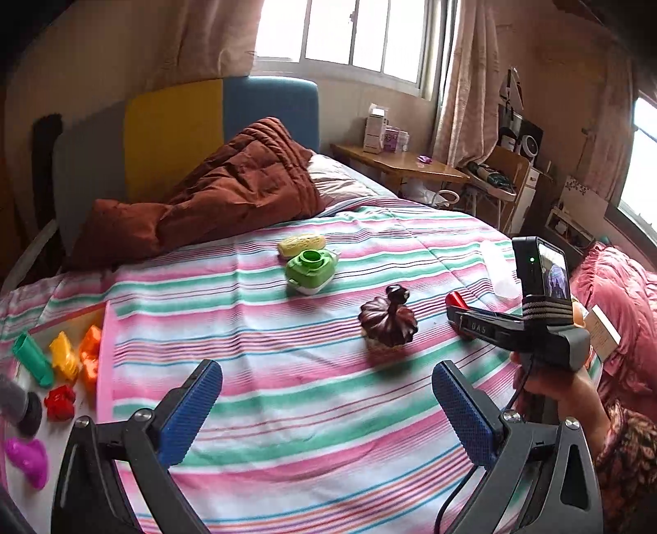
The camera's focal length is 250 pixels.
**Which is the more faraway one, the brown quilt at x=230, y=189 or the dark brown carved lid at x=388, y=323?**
the brown quilt

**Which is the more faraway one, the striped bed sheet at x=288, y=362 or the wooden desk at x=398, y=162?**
the wooden desk

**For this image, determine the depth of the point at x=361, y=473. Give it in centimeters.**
around 15.3 cm

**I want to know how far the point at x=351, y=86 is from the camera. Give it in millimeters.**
around 1029 mm

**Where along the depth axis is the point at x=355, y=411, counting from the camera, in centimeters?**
around 19.8 cm

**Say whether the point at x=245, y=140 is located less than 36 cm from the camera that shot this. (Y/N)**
N

